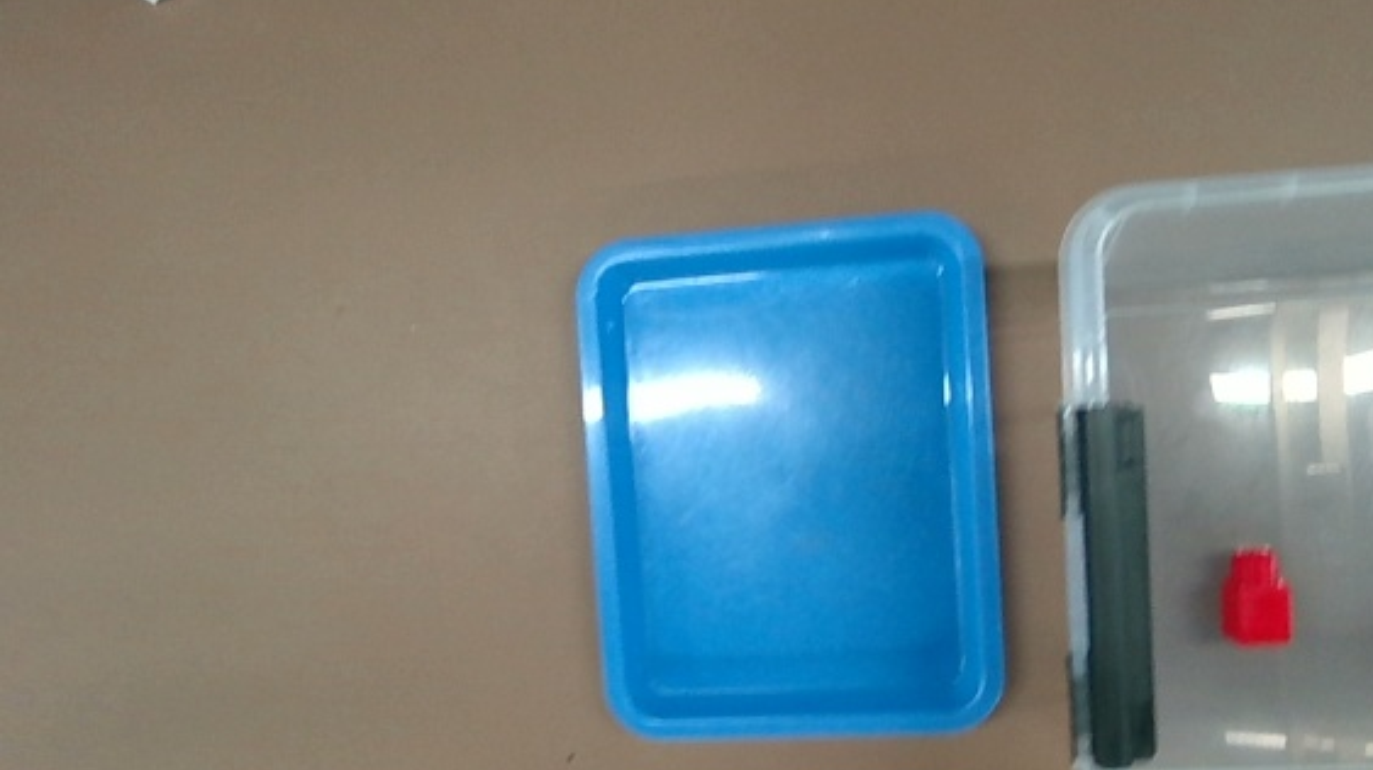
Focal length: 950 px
[request] When carrying the blue tray at x=788, y=391 past obstacles, does the arm need more clearance than with the red block at x=1259, y=615?
[reply] Yes
[request] Compared with the blue tray at x=788, y=391, is the red block at x=1259, y=615 the object that calls for a narrower grip from the robot hand?
[reply] Yes
